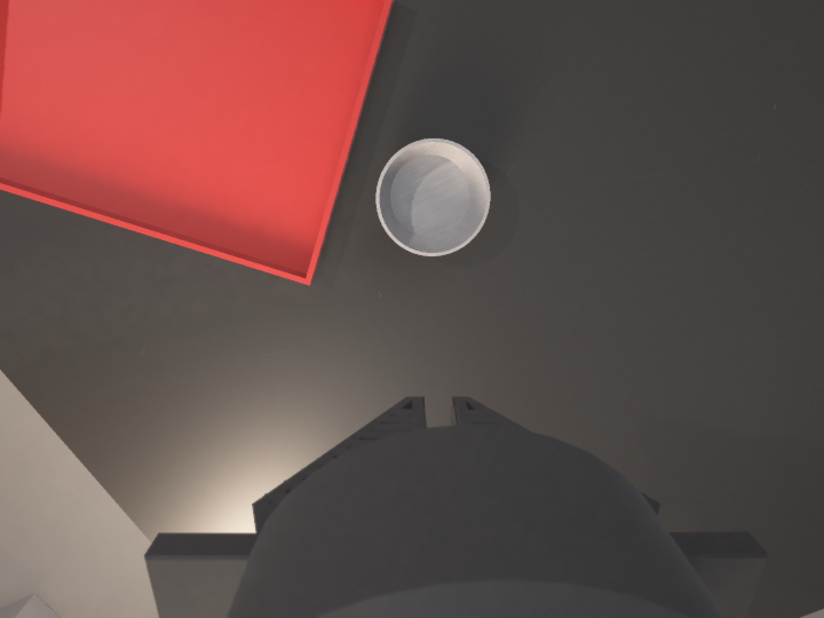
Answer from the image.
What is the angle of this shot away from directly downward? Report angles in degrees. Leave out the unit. 18
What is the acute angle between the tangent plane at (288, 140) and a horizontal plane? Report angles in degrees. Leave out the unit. 0
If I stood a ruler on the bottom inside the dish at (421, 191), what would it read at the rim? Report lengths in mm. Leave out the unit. 20
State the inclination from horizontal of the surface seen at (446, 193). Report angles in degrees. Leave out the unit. 0
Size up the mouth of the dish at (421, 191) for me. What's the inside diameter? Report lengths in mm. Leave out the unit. 57
